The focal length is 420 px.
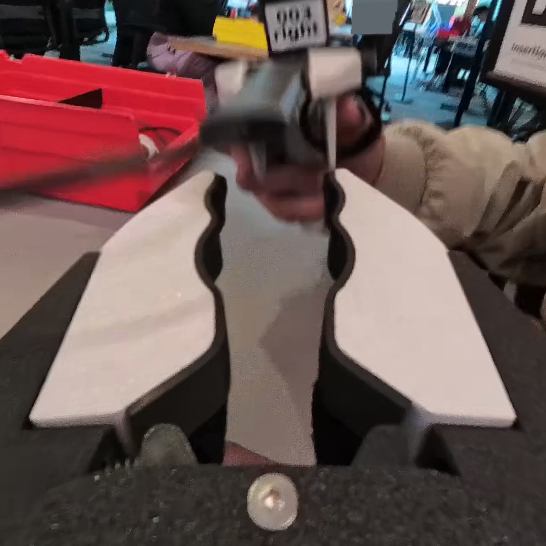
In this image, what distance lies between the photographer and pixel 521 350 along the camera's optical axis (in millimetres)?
73

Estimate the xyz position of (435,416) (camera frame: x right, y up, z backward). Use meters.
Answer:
(0.024, -0.020, -0.066)

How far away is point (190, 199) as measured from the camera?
0.11 meters

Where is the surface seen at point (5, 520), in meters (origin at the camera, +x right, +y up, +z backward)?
(-0.032, -0.029, -0.057)

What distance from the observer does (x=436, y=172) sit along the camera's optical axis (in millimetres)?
339

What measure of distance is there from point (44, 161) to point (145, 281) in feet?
1.25

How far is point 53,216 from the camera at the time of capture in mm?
401

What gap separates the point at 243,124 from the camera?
0.11m

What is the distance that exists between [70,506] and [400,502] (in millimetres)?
38

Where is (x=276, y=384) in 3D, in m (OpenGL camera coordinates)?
(0.003, -0.064, -0.269)

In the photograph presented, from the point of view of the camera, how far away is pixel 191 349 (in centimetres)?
7.4

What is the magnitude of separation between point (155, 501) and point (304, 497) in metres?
0.02

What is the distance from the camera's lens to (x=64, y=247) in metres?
0.36

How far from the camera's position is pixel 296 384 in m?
0.27

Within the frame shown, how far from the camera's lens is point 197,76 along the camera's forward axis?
6.833 feet
